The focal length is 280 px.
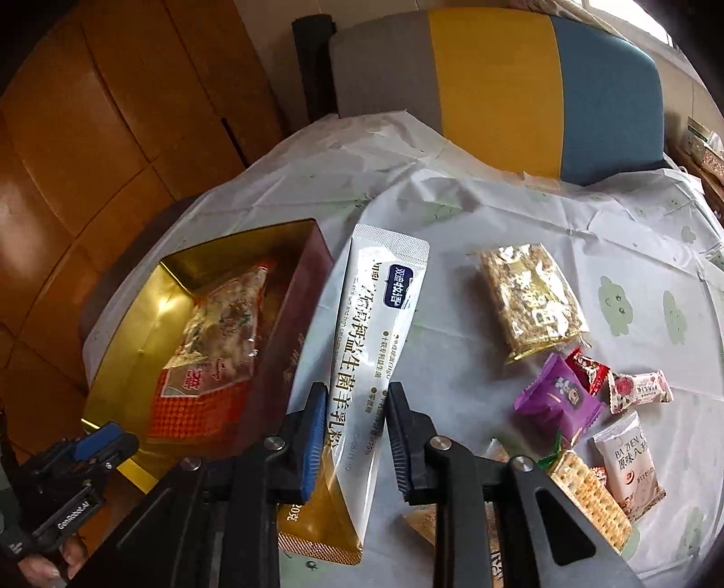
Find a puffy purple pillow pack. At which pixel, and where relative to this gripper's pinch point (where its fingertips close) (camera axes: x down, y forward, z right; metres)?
(559,400), offset (0.015, 0.001, 0.123)

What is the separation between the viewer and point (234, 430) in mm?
176

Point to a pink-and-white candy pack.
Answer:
(640,389)

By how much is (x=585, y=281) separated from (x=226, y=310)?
352 mm

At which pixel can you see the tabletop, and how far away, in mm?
(475, 217), 265 mm

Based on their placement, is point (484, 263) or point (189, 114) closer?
point (484, 263)

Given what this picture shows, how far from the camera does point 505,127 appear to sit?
0.573 meters

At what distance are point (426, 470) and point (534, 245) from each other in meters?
0.229

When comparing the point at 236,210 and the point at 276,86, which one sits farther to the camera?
the point at 276,86

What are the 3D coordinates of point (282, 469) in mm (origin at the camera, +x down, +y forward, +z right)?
(45, 71, -21)

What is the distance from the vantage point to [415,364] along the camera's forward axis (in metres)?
0.199

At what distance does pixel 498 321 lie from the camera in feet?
0.660

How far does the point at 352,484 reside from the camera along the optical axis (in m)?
0.103

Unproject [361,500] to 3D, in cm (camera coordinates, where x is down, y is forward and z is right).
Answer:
(7.9, 10.0, 0.3)

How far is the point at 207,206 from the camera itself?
537mm

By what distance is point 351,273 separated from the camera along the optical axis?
0.364 ft

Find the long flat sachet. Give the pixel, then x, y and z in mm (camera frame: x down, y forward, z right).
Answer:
[362, 362], at (19, 111, 3)

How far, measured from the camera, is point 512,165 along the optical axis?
642 mm

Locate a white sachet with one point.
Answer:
(627,464)

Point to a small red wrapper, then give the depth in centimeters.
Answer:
[588, 369], 14.7 centimeters

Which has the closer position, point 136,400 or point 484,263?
point 484,263

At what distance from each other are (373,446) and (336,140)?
655 millimetres

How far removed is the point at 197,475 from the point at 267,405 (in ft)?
0.363
